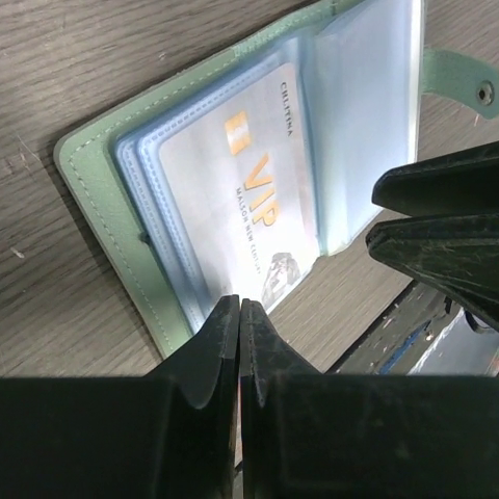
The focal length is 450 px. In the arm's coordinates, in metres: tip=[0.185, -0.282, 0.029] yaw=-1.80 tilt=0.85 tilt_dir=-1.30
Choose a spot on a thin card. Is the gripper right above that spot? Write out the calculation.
Thin card: at (234, 158)
Where the gripper would land: (201, 285)
Offset right in the image ~ 0.006 m
Offset up in the image ~ 0.048 m
Image right, in the arm's axes = (cos(yaw), sin(yaw)) = (cos(-1.80), sin(-1.80)) = (-0.227, -0.974)
Image up, in the arm's axes = (-sin(yaw), cos(yaw)) = (0.974, -0.227)
Move = offset right * image right + offset up * image up = 0.006 * (-0.227, -0.974) + 0.048 * (0.974, -0.227) = (0.045, -0.017) m
Target = tip + move = (0.185, -0.282) + (0.045, -0.017) = (0.230, -0.299) m
Length of the move = sqrt(0.045**2 + (-0.017)**2) = 0.048 m
Lined up (within 0.02 m)? 0.048 >= 0.02, so no
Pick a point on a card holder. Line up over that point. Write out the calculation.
Card holder: at (347, 42)
Where the gripper would land: (201, 285)
Offset right in the image ~ 0.051 m
Offset up in the image ~ 0.078 m
Image right, in the arm's axes = (cos(yaw), sin(yaw)) = (cos(-1.80), sin(-1.80)) = (-0.227, -0.974)
Image up, in the arm's axes = (-sin(yaw), cos(yaw)) = (0.974, -0.227)
Move = offset right * image right + offset up * image up = 0.051 * (-0.227, -0.974) + 0.078 * (0.974, -0.227) = (0.064, -0.067) m
Target = tip + move = (0.185, -0.282) + (0.064, -0.067) = (0.249, -0.349) m
Length of the move = sqrt(0.064**2 + (-0.067)**2) = 0.093 m
Lined up to begin with (within 0.02 m)? 0.093 >= 0.02, so no
